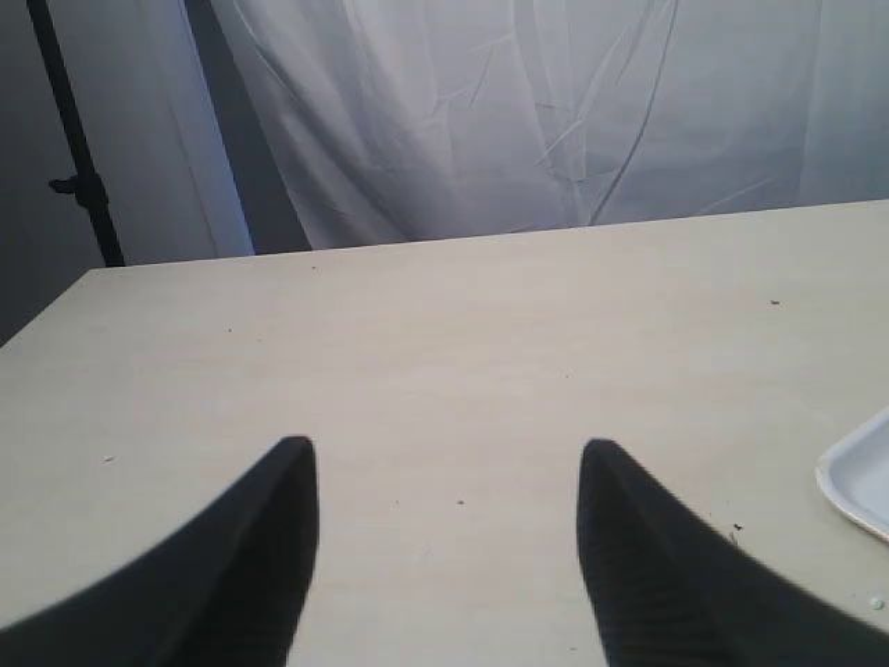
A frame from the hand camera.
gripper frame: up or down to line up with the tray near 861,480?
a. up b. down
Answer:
b. down
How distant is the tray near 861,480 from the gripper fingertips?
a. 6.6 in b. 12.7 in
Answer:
b. 12.7 in
